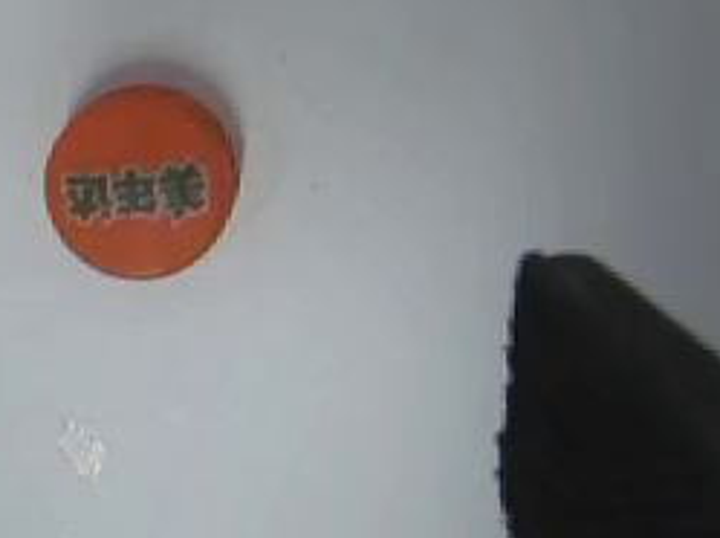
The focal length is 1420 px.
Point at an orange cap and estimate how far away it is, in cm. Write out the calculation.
Pixel: (143, 163)
Edge pixels: (74, 250), (211, 113)
Size in the image = √((211 − 74)² + (250 − 113)²) = 194 px
Actual size ≈ 2.9 cm
Depth = focal length × actual size ÷ size in the image = 1420 × 2.9 ÷ 194 = 21.2 cm
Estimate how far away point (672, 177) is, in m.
0.211
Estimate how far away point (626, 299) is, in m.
0.108
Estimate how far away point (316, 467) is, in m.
0.226
